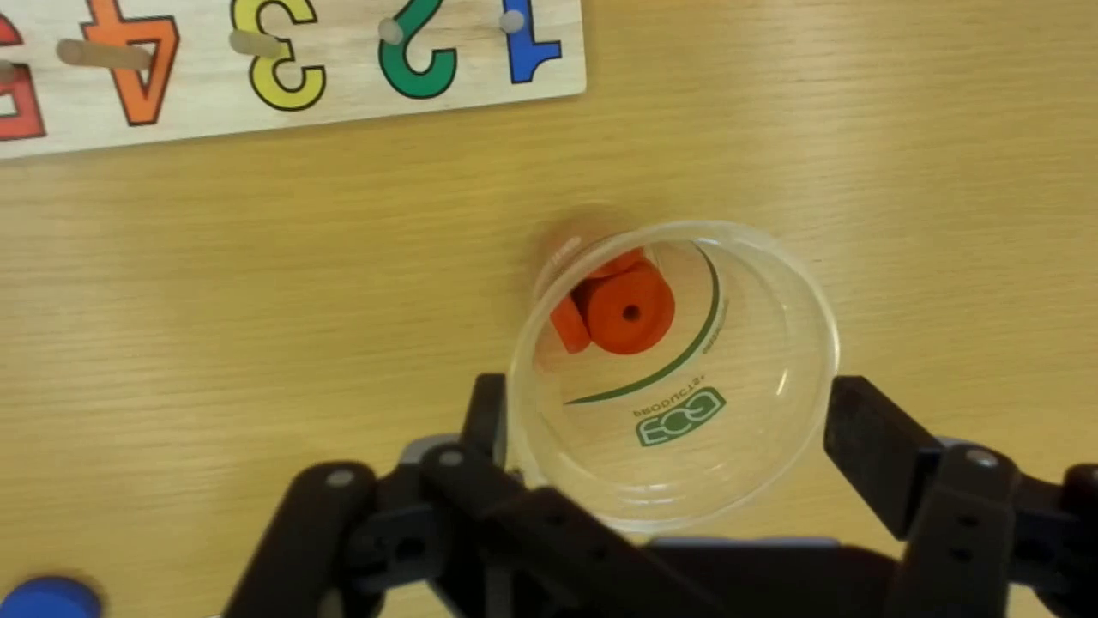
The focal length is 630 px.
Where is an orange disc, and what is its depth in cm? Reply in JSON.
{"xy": [627, 301], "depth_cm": 24.6}
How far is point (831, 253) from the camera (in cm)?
29.0
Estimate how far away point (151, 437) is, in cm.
26.7
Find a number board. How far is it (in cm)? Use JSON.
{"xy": [340, 75], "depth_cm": 22.0}
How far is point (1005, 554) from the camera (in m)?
0.086
